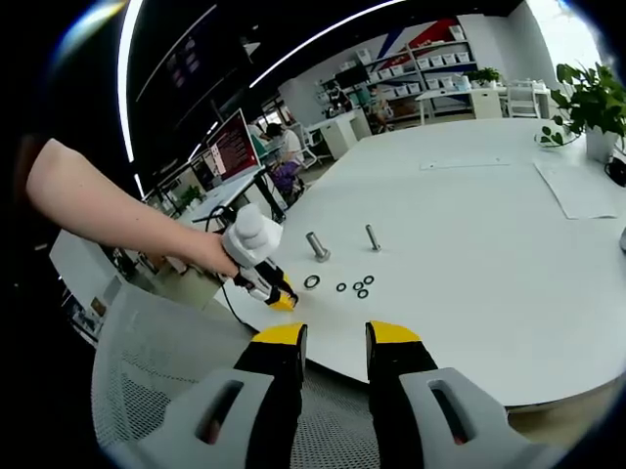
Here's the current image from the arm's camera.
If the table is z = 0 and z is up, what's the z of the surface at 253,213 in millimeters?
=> 194 millimeters
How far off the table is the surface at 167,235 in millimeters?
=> 240 millimeters
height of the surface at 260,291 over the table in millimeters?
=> 85 millimeters
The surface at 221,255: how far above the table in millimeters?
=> 165 millimeters
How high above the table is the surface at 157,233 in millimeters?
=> 254 millimeters
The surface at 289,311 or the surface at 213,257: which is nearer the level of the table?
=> the surface at 289,311
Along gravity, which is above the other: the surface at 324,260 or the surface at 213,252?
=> the surface at 213,252
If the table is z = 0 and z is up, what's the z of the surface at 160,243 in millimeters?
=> 240 millimeters
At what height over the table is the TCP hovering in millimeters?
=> 157 millimeters
